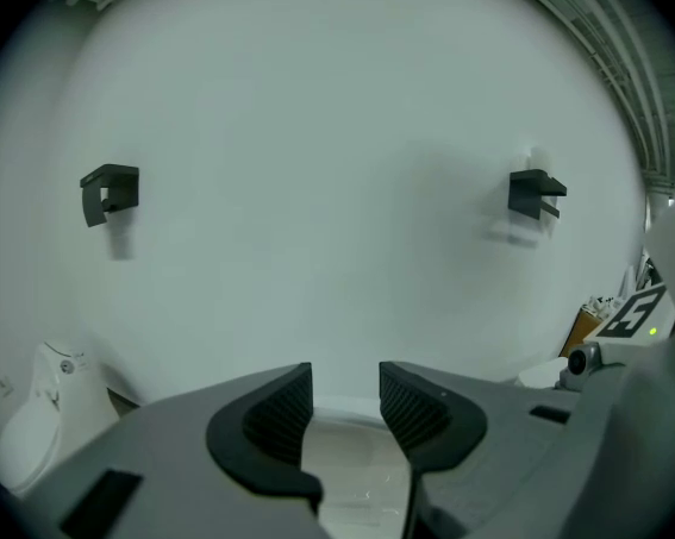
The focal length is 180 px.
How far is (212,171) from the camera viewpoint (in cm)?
31.1

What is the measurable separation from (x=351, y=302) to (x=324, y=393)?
0.304m

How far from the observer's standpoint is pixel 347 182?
33.0 centimetres

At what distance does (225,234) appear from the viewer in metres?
0.346

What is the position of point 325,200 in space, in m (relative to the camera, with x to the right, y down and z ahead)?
(-0.024, -0.134, 0.337)

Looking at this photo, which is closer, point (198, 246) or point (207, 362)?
point (198, 246)

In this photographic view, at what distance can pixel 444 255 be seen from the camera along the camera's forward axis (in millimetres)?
373

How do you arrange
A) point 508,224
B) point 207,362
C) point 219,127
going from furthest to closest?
point 207,362 → point 508,224 → point 219,127

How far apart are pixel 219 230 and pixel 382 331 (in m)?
0.436

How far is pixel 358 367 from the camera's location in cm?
43.8

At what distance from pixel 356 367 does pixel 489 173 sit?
60.2 centimetres

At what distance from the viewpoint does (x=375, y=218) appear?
349 millimetres

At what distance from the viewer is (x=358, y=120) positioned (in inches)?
11.71

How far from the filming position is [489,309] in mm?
418

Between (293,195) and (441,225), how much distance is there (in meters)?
0.316

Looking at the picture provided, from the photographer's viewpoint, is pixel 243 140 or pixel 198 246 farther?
pixel 198 246

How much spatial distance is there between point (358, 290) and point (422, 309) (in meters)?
0.169

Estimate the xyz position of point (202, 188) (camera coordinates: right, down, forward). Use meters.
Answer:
(-0.287, -0.174, 0.319)

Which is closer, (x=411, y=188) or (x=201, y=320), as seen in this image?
(x=411, y=188)

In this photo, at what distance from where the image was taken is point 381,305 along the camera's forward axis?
1.302ft

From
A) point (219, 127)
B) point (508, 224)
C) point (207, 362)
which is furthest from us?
point (207, 362)

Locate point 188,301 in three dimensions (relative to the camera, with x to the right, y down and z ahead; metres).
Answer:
(-0.378, 0.078, 0.381)

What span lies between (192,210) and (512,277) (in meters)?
0.851
